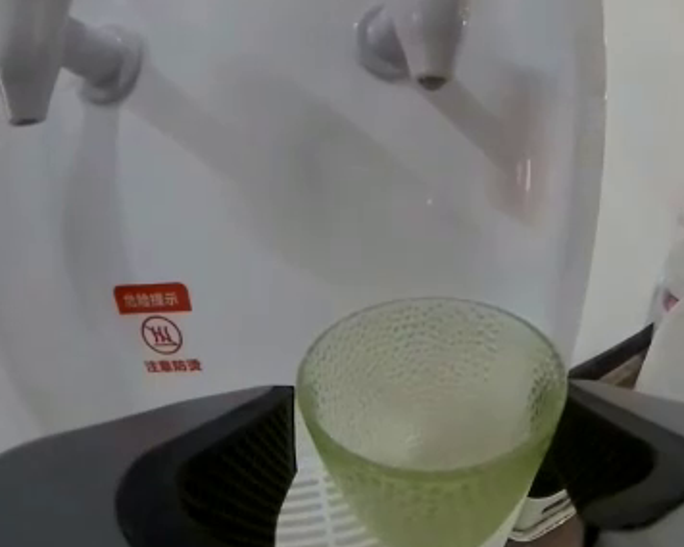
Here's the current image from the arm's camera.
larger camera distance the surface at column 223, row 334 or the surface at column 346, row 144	the surface at column 223, row 334
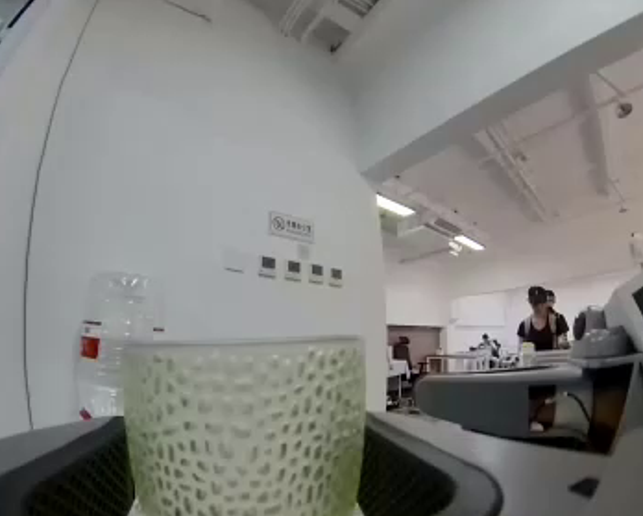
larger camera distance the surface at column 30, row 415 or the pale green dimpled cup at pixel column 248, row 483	the surface at column 30, row 415
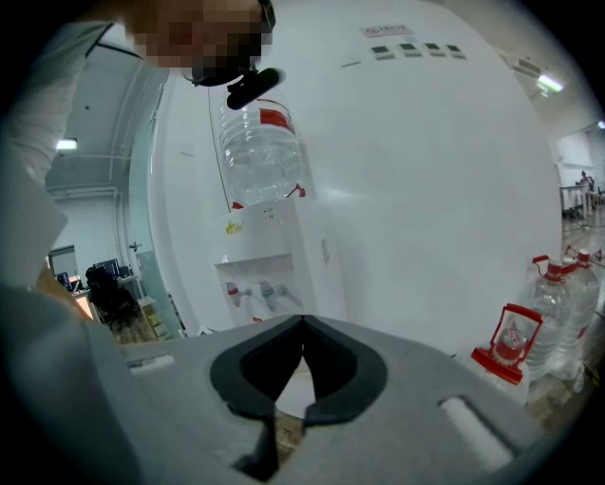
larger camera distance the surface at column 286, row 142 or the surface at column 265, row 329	the surface at column 286, row 142
